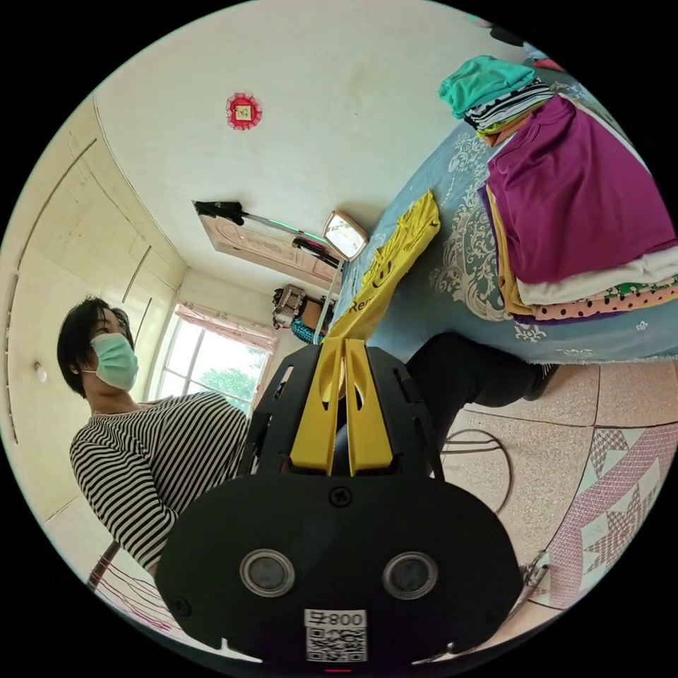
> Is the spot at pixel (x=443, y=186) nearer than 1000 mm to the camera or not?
yep
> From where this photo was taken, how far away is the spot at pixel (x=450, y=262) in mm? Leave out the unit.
426
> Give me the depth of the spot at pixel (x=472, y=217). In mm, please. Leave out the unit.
373
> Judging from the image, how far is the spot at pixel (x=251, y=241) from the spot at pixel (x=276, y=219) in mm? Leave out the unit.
731
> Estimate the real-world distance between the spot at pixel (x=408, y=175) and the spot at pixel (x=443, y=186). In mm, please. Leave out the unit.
528
